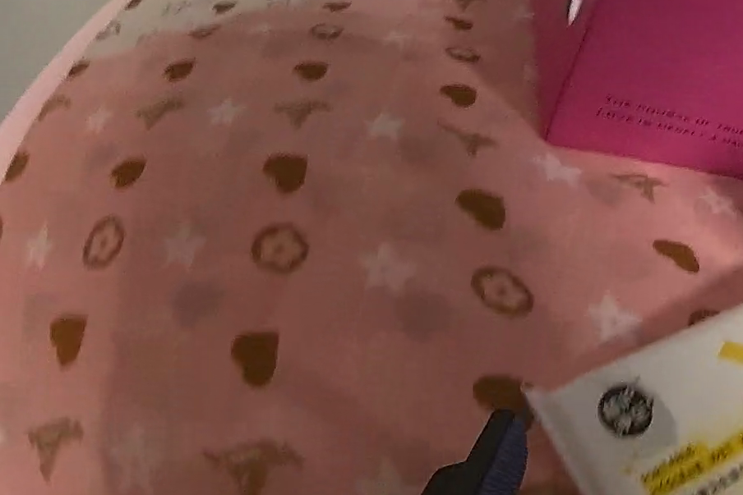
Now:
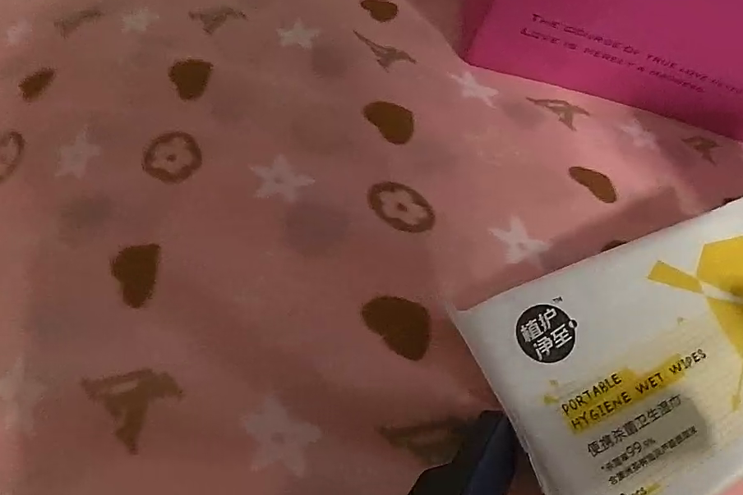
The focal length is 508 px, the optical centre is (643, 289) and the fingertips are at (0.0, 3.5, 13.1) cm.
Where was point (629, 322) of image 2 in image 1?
[701, 399]
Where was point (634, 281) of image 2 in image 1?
[707, 360]
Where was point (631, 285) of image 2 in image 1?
[704, 363]
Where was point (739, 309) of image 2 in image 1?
out of view
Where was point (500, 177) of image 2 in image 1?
[590, 257]
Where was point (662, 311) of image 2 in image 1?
[731, 387]
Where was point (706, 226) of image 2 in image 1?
out of view
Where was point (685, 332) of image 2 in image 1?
out of view
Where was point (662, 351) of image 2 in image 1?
[731, 424]
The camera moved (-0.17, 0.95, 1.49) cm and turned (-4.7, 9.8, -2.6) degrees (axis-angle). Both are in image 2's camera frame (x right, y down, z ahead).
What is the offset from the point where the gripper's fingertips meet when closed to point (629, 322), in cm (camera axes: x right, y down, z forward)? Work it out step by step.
Same point in image 1: (701, 399)
Lens distortion: too large to triangulate
Estimated depth ≈ 13.9 cm
Right of the camera = (x − centre x) × depth / focal length = (629 − 643) × 13.9 / 508 = -0.4 cm
Down from the camera = (y − centre y) × depth / focal length = (322 − 289) × 13.9 / 508 = 0.9 cm
From the fingertips = (right, down, depth) − fingertips = (-0.4, 0.9, 13.9) − (0.0, 3.5, 13.1) = (-0.4, -2.6, 0.8) cm
Between the fingers? no
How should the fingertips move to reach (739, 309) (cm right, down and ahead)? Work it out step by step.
Same point in image 1: out of view, so can't triangulate
Estimated depth ≈ 15.4 cm
Right of the camera = (x − centre x) × depth / focal length = (739 − 643) × 15.4 / 508 = 2.9 cm
Down from the camera = (y − centre y) × depth / focal length = (309 − 289) × 15.4 / 508 = 0.6 cm
From the fingertips = (right, down, depth) − fingertips = (2.9, 0.6, 15.4) − (0.0, 3.5, 13.1) = (2.9, -2.9, 2.3) cm
Between the fingers? no
